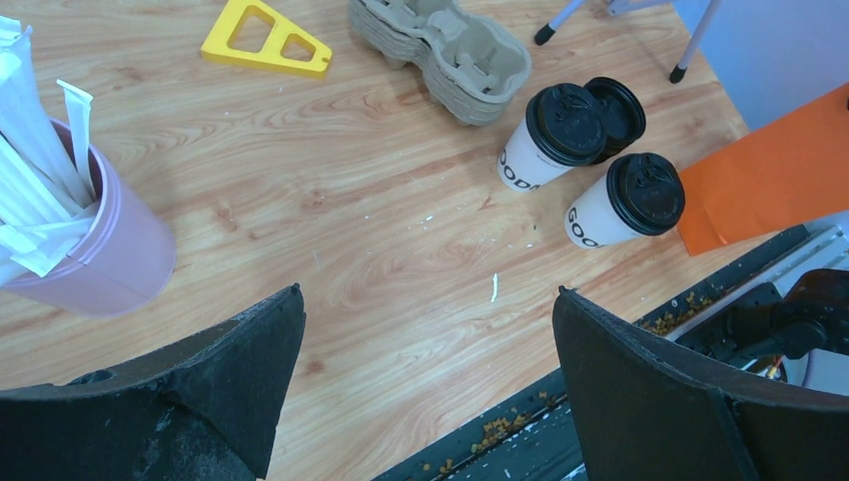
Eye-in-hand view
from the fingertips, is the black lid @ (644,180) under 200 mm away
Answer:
Nope.
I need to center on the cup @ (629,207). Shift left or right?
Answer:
right
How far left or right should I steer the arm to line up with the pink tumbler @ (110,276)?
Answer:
For the pink tumbler @ (110,276): 22.3 cm to the left.
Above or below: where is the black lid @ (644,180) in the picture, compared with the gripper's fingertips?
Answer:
The black lid @ (644,180) appears above the gripper's fingertips in the picture.
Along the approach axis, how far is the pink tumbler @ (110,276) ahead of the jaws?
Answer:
Around 8.9 cm to go.
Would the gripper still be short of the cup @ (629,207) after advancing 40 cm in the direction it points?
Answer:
Nope.
